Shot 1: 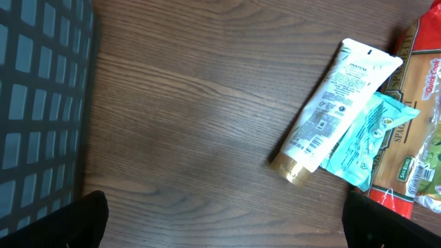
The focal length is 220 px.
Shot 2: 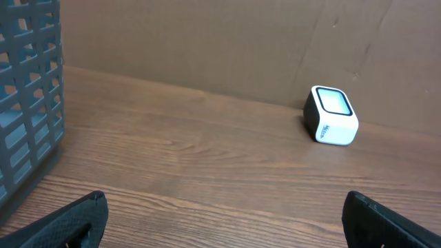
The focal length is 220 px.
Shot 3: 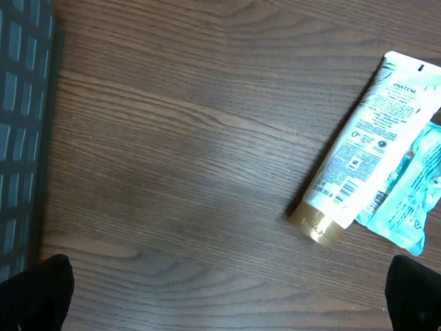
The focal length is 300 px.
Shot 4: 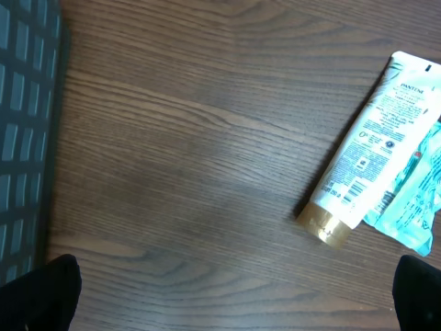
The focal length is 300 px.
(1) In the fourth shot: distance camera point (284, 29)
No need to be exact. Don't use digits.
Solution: Thirty-one centimetres
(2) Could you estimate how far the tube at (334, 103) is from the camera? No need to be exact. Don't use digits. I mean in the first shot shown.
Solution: Twenty-eight centimetres
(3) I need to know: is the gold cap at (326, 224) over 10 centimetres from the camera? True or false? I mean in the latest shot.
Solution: True
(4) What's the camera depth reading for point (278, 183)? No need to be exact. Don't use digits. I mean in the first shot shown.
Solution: Thirty-two centimetres
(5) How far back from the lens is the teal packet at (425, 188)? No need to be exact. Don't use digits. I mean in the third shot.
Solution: Twenty-eight centimetres
